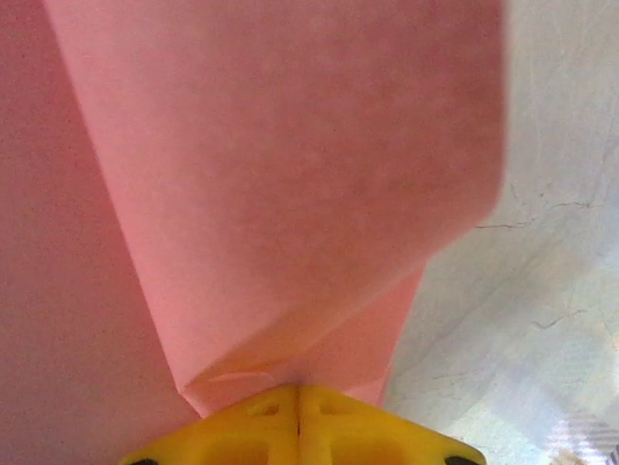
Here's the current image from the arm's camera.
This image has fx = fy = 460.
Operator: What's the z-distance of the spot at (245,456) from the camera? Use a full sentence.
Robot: The spot at (245,456) sits 71mm from the camera.
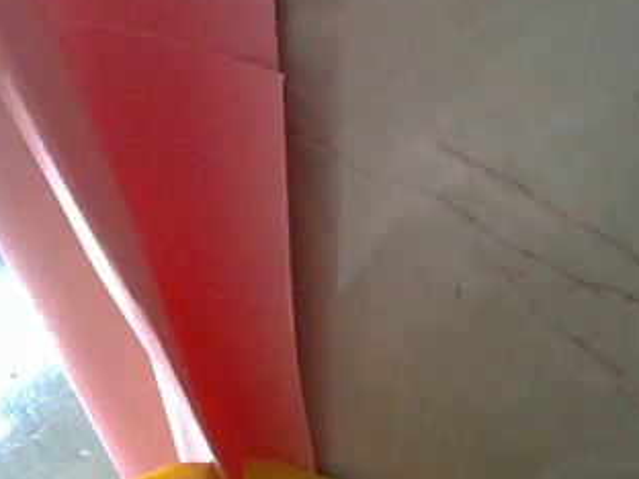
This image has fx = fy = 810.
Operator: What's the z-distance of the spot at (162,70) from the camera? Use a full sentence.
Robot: The spot at (162,70) sits 78mm from the camera.
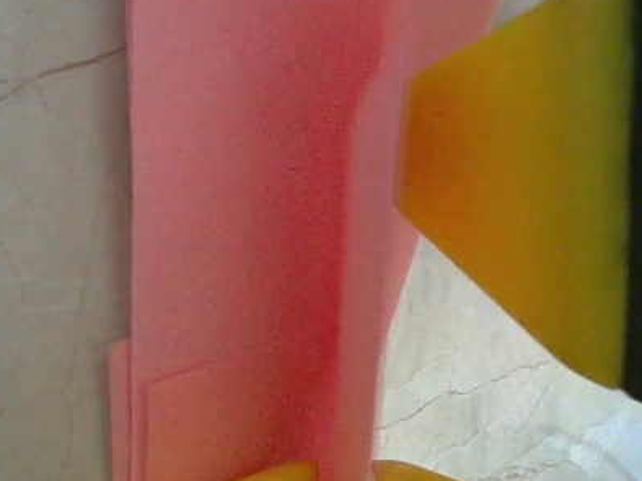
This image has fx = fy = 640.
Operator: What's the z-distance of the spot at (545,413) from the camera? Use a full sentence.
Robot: The spot at (545,413) sits 184mm from the camera.
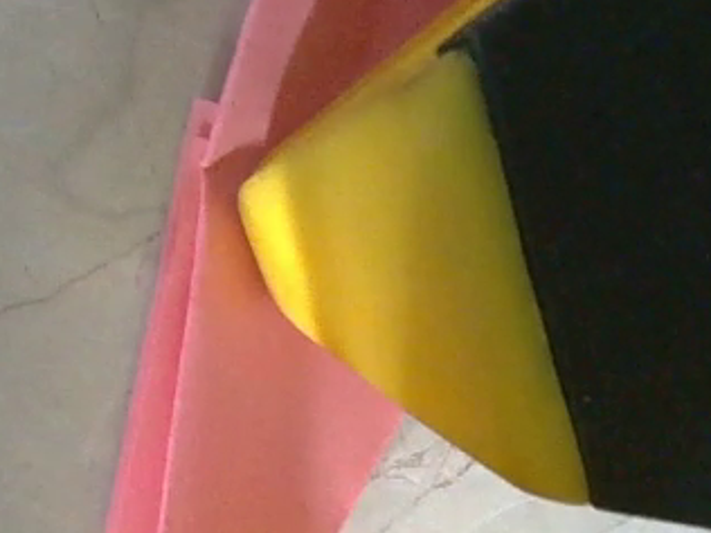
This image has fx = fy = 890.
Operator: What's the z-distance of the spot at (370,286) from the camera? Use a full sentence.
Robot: The spot at (370,286) sits 71mm from the camera.
